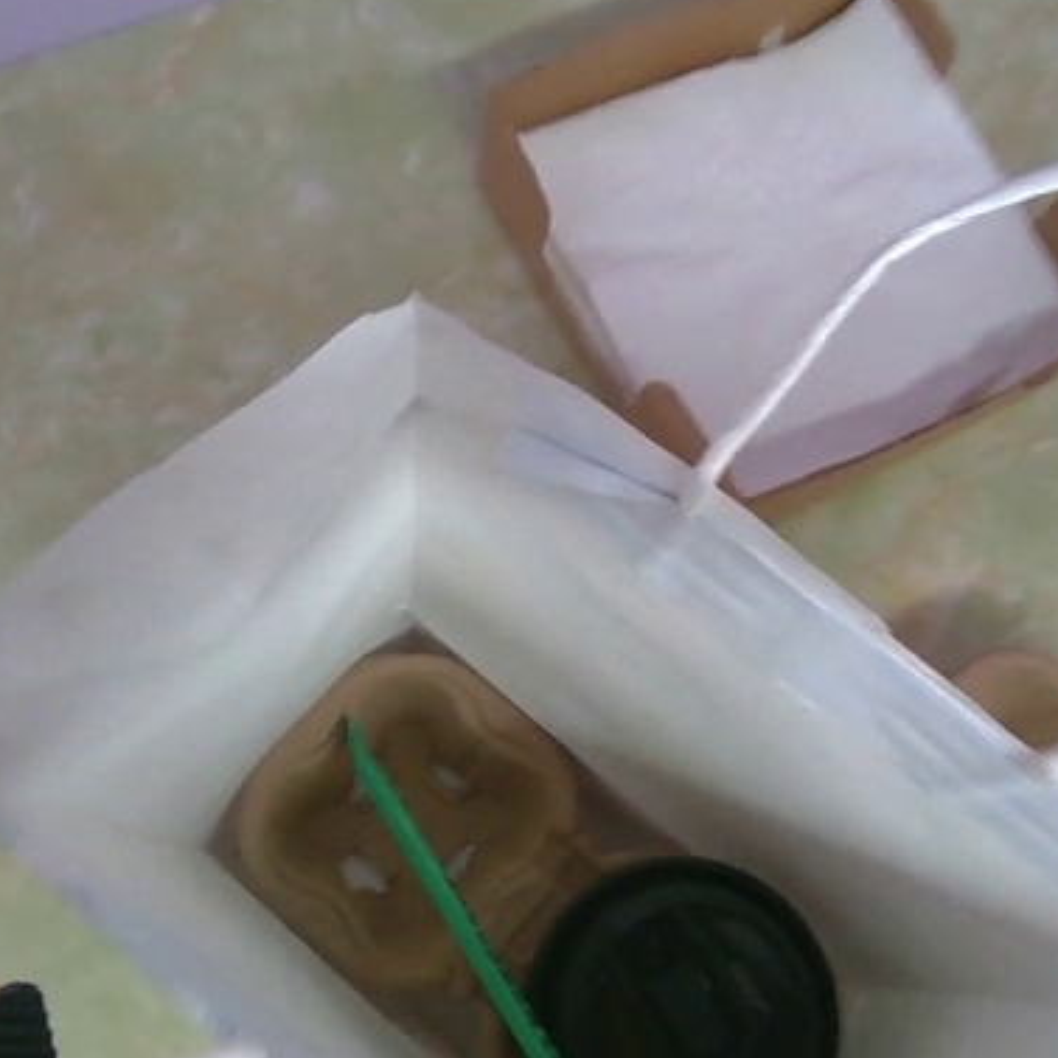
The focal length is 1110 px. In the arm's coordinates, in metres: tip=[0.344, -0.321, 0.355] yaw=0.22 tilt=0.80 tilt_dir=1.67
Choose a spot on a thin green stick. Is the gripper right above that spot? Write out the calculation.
Thin green stick: pixel (458, 913)
Where the gripper would land: (464, 958)
Offset right in the picture ≈ -0.002 m
Offset up in the picture ≈ 0.013 m
Picture right, in the arm's axes = (cos(yaw), sin(yaw)) = (cos(0.22), sin(0.22)) = (0.976, 0.218)
Picture up, in the arm's axes = (-sin(yaw), cos(yaw)) = (-0.218, 0.976)
Move = offset right · picture right + offset up · picture up = -0.002 · (0.976, 0.218) + 0.013 · (-0.218, 0.976) = (-0.005, 0.012) m
Target = tip + move = (0.344, -0.321) + (-0.005, 0.012) = (0.339, -0.309) m
Distance to move = √((-0.005)² + 0.012²) = 0.013 m
Lined up (within 0.02 m)? 0.013 < 0.02, so yes
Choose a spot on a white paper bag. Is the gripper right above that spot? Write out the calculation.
White paper bag: pixel (781, 717)
Where the gripper would land: (464, 958)
Offset right in the picture ≈ 0.064 m
Offset up in the picture ≈ 0.053 m
Picture right, in the arm's axes = (cos(yaw), sin(yaw)) = (cos(0.22), sin(0.22)) = (0.976, 0.218)
Picture up, in the arm's axes = (-sin(yaw), cos(yaw)) = (-0.218, 0.976)
Move = offset right · picture right + offset up · picture up = 0.064 · (0.976, 0.218) + 0.053 · (-0.218, 0.976) = (0.051, 0.066) m
Target = tip + move = (0.344, -0.321) + (0.051, 0.066) = (0.395, -0.255) m
Distance to move = √(0.051² + 0.066²) = 0.083 m
Lined up (within 0.02 m)? 0.083 ≥ 0.02, so no
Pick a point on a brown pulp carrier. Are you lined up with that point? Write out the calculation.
Brown pulp carrier: pixel (310, 834)
Where the gripper would land: (464, 958)
Offset right in the picture ≈ -0.054 m
Offset up in the picture ≈ 0.042 m
Picture right, in the arm's axes = (cos(yaw), sin(yaw)) = (cos(0.22), sin(0.22)) = (0.976, 0.218)
Picture up, in the arm's axes = (-sin(yaw), cos(yaw)) = (-0.218, 0.976)
Move = offset right · picture right + offset up · picture up = -0.054 · (0.976, 0.218) + 0.042 · (-0.218, 0.976) = (-0.062, 0.029) m
Target = tip + move = (0.344, -0.321) + (-0.062, 0.029) = (0.282, -0.292) m
Distance to move = √((-0.062)² + 0.029²) = 0.068 m
Lined up (within 0.02 m)? 0.068 ≥ 0.02, so no
